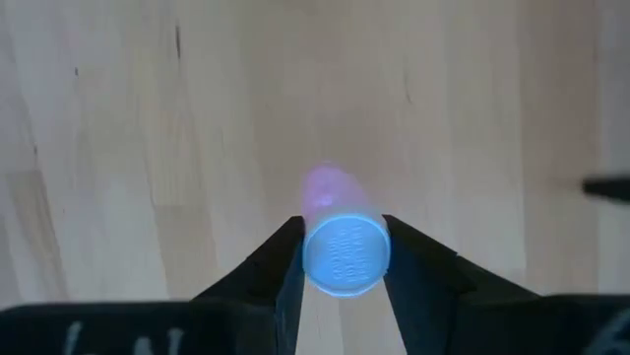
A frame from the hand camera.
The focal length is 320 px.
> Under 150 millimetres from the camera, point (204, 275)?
no
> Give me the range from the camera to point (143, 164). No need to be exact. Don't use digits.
two hundred fifty-nine millimetres
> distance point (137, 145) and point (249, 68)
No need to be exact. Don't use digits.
one hundred thirteen millimetres
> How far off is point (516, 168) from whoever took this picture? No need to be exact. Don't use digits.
two hundred twenty-four millimetres
